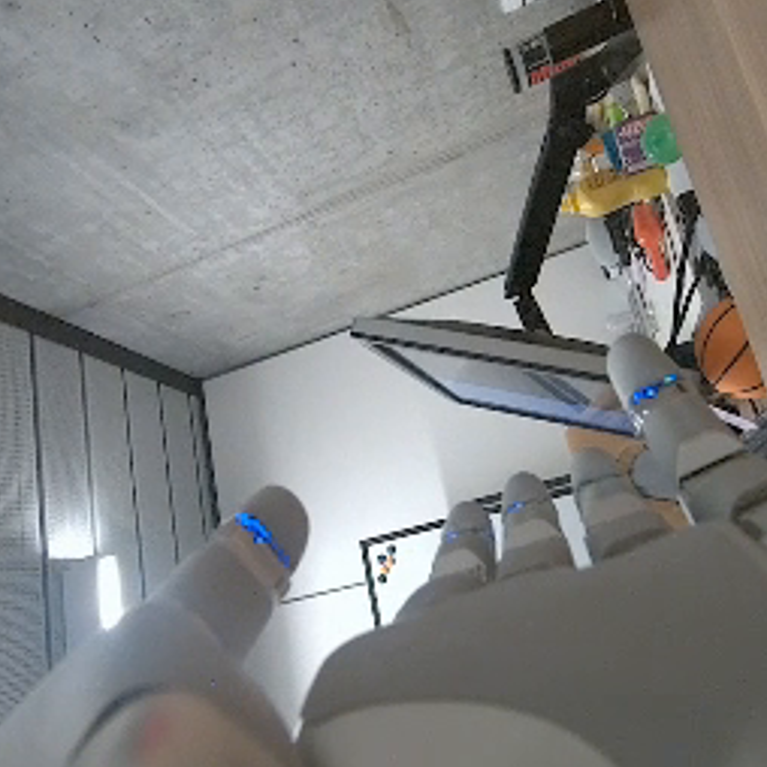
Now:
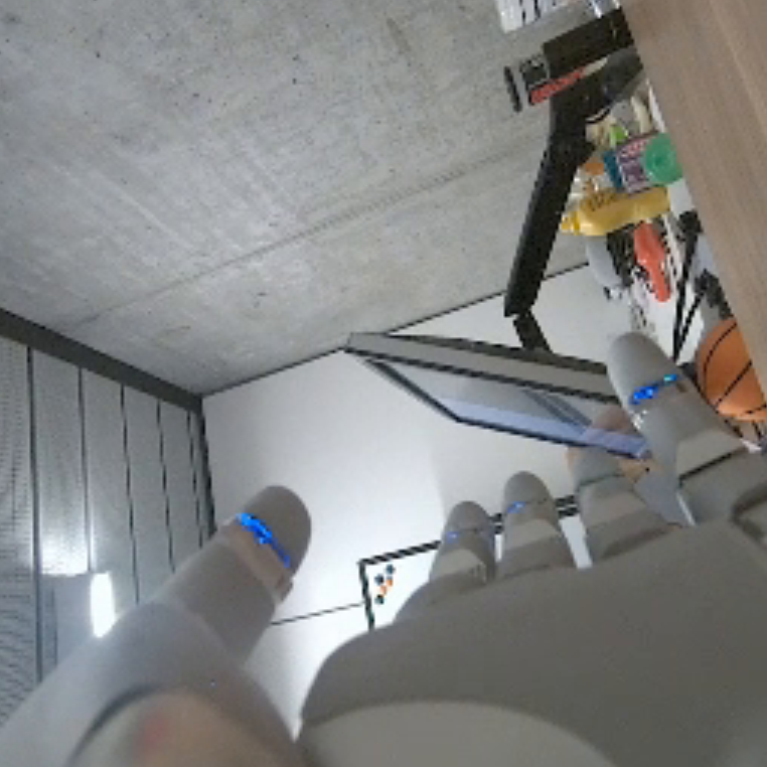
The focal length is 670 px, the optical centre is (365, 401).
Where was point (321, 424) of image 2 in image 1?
[323, 406]
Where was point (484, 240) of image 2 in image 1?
[484, 221]
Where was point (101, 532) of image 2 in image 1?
[106, 516]
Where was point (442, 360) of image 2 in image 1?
[441, 342]
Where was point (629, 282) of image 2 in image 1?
[628, 261]
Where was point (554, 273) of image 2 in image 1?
[554, 253]
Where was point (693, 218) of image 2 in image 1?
[691, 200]
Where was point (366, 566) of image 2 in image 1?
[369, 545]
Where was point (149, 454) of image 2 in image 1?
[152, 438]
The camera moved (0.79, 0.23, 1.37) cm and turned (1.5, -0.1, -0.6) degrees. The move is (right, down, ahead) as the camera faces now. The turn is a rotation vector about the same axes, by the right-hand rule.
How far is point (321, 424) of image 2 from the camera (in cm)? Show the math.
Same point in image 1: (323, 406)
Lens distortion: small
Without the rotation = (323, 406) rotated by (-1.5, 0.1, 0.6) degrees = (324, 423)
Shift in x = 324 - 321 = 3 px, too small to triangulate
Estimated depth: about 253.6 cm
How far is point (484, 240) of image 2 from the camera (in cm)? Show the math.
Same point in image 1: (484, 221)
Lens distortion: small, but non-square pixels can throw off triangulation
Estimated depth: about 206.1 cm
